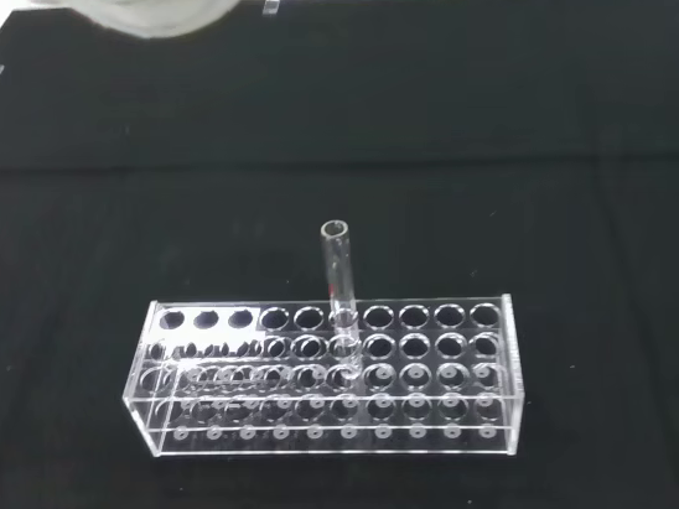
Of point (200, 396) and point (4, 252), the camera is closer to point (200, 396).
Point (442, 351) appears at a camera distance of 54.7 cm.
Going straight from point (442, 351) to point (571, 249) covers 16.7 cm.
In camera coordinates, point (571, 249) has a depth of 63.6 cm.
